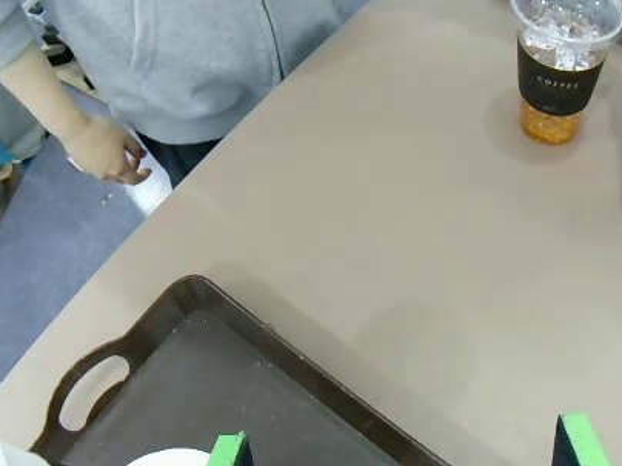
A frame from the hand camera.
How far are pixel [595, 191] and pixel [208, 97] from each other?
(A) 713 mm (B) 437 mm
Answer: B
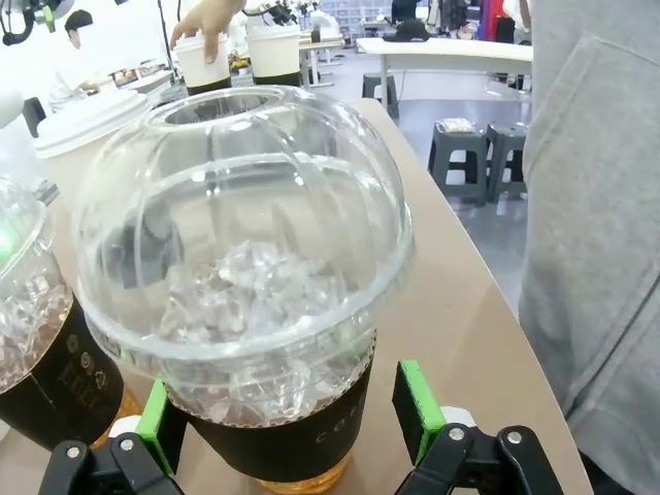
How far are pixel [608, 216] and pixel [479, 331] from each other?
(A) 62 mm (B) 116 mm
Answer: B
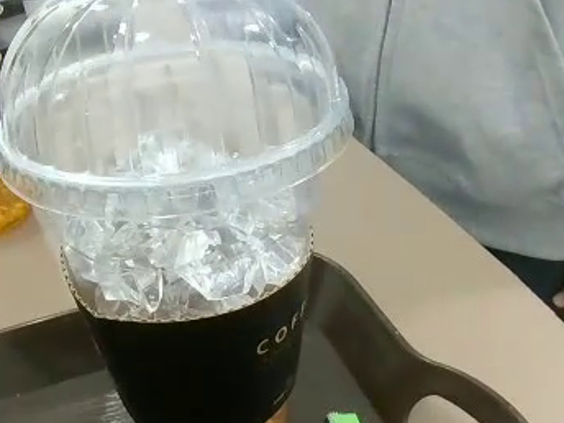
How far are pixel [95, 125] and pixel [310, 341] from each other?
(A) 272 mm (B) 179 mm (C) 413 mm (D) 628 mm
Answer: B
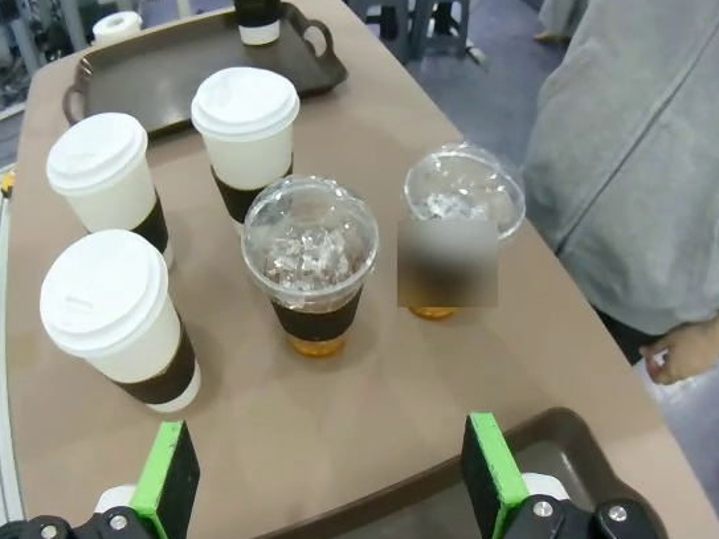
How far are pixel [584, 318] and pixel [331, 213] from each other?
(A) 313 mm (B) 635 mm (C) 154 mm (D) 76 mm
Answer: A
